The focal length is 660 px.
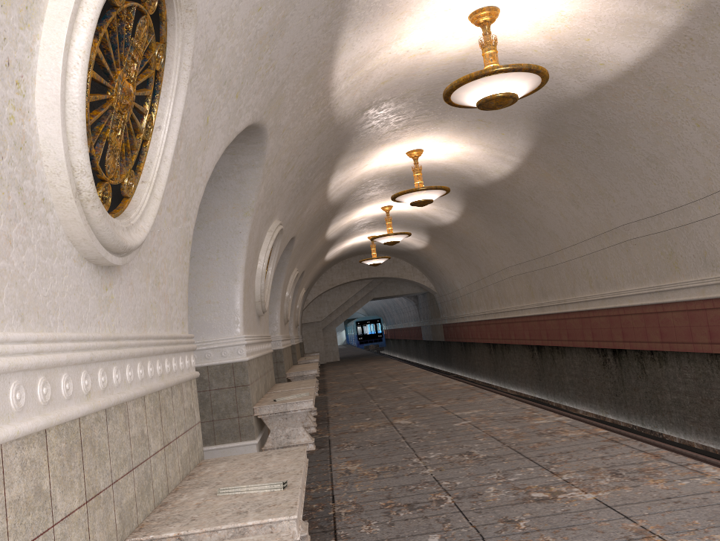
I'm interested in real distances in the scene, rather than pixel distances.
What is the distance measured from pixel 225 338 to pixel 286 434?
1150 mm

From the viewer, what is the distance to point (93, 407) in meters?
2.11

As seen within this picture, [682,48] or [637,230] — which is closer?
[682,48]

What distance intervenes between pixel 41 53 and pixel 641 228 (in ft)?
29.5

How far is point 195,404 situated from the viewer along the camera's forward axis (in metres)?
3.83

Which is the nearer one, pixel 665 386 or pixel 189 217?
pixel 189 217

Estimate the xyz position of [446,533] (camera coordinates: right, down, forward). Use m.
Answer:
(0.46, 1.40, 3.53)

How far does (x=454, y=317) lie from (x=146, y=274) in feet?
69.6

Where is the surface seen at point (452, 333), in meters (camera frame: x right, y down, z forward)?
(3.43, 2.31, 24.42)

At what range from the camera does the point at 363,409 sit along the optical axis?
9.48 metres

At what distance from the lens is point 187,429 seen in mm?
3533

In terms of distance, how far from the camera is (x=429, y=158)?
11777 millimetres

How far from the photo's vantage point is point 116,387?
7.95 feet

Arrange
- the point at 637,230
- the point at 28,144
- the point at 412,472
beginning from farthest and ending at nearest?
the point at 637,230 → the point at 412,472 → the point at 28,144

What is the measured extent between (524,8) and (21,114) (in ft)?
18.6

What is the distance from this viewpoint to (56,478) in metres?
1.82

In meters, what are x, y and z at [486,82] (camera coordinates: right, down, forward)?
(1.15, -1.71, 6.00)

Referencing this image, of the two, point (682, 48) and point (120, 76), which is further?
point (682, 48)

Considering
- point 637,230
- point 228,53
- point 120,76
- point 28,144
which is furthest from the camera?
point 637,230

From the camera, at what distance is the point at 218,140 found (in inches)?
164

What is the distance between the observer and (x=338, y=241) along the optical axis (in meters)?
19.0

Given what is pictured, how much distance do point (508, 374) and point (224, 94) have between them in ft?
50.5

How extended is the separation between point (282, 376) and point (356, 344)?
124 ft
